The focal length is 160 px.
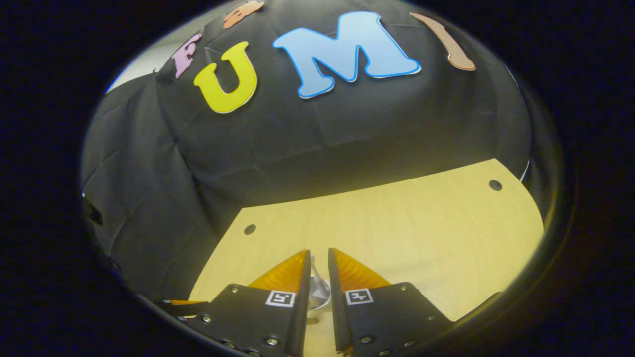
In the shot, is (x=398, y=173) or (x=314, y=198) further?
(x=314, y=198)

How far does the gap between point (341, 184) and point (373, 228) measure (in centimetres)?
22.1

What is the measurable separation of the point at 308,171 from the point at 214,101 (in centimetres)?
47.4

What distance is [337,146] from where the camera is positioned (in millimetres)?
435

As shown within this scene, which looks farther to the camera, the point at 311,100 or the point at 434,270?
the point at 311,100

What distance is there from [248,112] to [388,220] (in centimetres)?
53.6

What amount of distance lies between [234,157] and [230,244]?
14.44 inches

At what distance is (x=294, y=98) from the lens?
1.235 feet

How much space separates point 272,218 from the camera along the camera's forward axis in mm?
538

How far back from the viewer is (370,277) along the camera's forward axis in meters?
0.091

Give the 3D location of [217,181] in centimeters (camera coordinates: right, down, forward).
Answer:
(-47.0, -6.9, 69.3)

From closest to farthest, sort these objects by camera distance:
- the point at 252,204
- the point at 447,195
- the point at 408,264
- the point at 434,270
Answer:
the point at 434,270 → the point at 408,264 → the point at 447,195 → the point at 252,204

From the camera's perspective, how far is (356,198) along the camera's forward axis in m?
0.471

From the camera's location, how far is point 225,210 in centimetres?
83.6

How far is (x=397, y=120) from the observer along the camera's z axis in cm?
33.5

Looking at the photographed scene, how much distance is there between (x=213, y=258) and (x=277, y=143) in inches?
19.42

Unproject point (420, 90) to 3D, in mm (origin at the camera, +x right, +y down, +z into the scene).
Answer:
(258, -283, 253)

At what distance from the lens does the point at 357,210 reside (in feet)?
1.374

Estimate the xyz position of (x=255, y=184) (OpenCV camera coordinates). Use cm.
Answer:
(-23.2, -4.4, 62.5)

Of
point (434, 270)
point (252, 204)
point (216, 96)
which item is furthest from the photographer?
point (252, 204)

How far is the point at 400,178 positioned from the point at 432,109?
0.256 metres

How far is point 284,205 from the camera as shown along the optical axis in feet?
1.950
